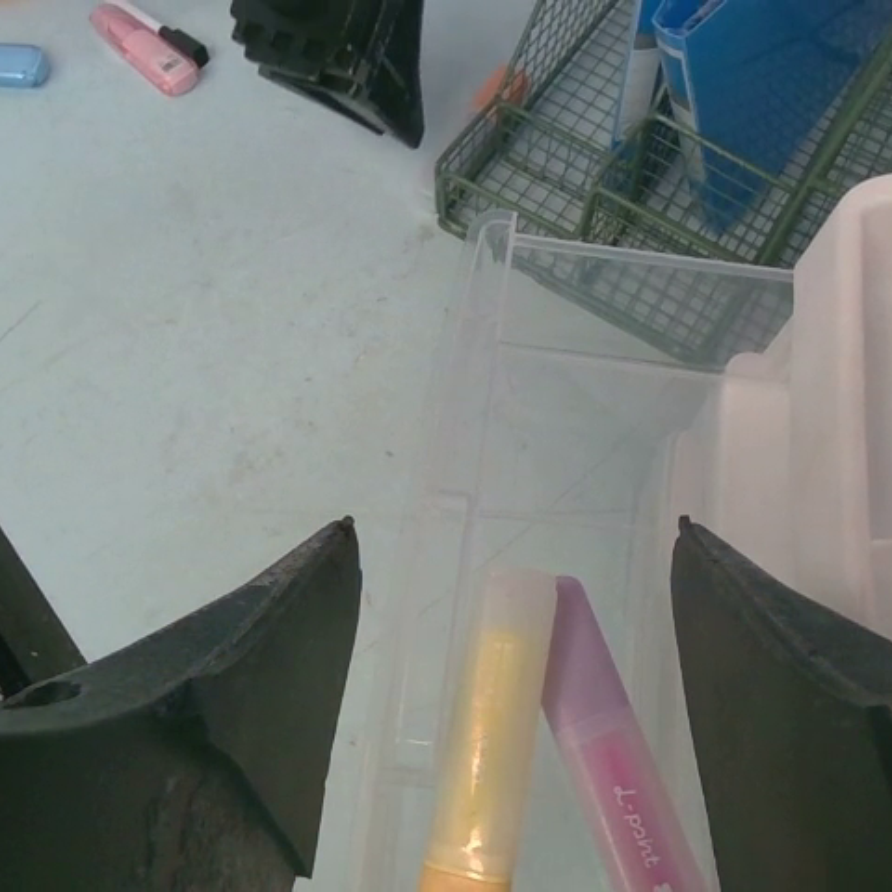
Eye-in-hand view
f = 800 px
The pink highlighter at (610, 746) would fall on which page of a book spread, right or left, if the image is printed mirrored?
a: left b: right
a
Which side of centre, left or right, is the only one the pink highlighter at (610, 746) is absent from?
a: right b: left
b
